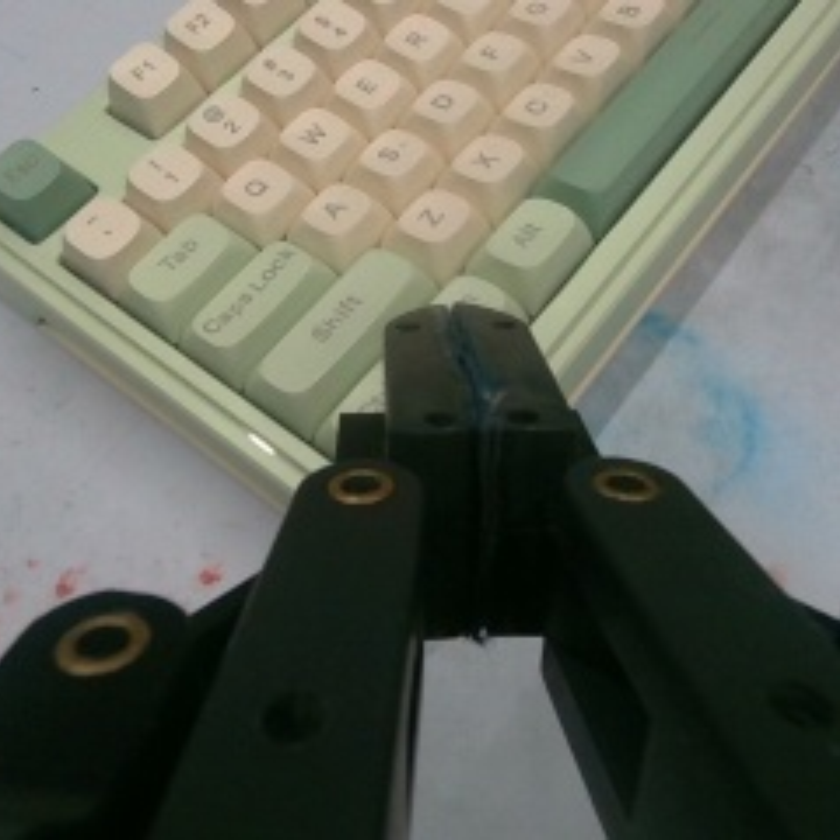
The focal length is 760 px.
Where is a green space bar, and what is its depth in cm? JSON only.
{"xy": [603, 169], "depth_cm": 15.8}
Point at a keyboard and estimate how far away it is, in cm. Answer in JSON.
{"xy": [330, 166], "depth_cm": 16.9}
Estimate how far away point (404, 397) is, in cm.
9.3
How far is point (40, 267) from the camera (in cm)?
16.8
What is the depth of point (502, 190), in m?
0.16
